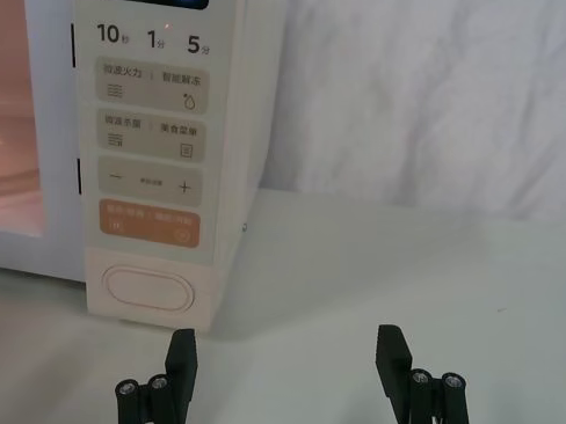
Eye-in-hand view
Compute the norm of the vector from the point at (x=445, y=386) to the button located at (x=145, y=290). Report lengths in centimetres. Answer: Around 19 cm.
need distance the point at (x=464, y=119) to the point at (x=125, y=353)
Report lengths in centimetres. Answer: Around 48 cm.
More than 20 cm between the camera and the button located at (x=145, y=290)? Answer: Yes.
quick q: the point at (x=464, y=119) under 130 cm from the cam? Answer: Yes.
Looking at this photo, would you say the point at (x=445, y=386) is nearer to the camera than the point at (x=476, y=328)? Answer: Yes.
